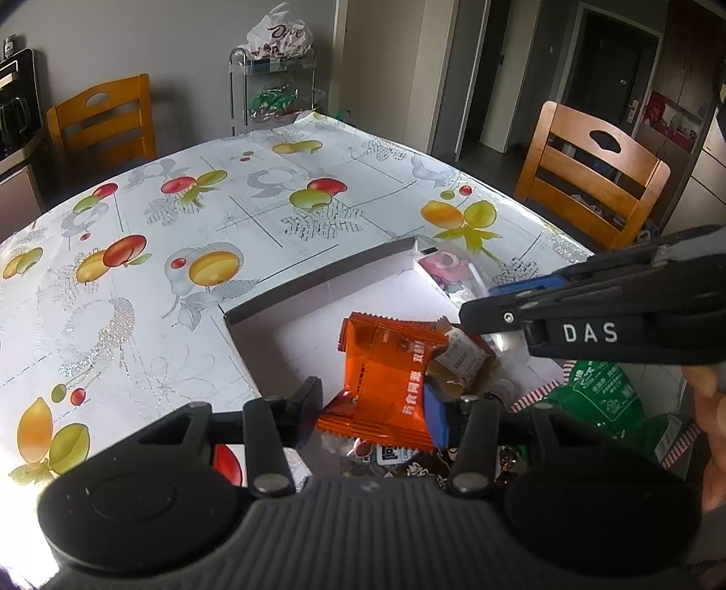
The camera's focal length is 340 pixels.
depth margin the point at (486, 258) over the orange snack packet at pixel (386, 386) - 8.6 inches
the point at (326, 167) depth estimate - 19.4 inches
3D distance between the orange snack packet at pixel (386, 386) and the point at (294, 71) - 59.2 inches
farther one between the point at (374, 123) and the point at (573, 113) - the point at (374, 123)
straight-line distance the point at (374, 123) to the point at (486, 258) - 81.0 inches
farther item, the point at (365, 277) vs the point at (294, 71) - the point at (294, 71)
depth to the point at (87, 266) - 11.7 inches
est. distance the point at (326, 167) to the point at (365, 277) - 10.8 inches
